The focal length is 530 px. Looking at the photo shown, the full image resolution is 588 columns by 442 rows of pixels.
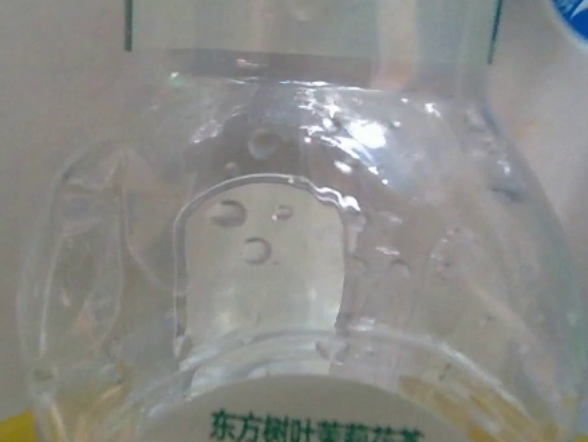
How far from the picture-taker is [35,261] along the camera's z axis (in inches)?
4.04

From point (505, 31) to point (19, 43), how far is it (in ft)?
0.320

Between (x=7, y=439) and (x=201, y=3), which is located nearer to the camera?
(x=7, y=439)

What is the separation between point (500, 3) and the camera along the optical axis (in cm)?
11.1

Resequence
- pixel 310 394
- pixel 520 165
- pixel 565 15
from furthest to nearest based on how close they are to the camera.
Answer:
1. pixel 520 165
2. pixel 565 15
3. pixel 310 394

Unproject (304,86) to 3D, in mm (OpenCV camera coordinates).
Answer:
(2, -27, 107)

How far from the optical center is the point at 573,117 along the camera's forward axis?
4.65 inches

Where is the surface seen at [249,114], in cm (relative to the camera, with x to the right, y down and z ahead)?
(-0.9, -2.1, 10.3)

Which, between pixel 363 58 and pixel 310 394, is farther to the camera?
pixel 363 58

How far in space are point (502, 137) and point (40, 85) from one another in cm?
9.6

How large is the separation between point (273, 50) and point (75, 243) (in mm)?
55

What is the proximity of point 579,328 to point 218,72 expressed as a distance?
10.0 cm

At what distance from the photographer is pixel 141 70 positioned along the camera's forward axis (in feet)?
0.332

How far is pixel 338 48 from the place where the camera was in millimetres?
107

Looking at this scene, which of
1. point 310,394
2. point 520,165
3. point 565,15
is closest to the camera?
point 310,394

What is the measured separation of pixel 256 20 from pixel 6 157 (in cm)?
5.6

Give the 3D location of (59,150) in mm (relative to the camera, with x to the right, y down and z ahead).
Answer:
(-46, -14, 100)

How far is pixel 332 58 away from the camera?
10.7cm

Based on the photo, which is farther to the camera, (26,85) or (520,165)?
(520,165)

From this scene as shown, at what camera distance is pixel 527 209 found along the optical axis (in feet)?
0.389

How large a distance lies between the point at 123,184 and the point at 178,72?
0.081 ft

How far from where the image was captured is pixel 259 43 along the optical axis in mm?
105

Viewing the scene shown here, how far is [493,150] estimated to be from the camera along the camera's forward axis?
0.116 meters
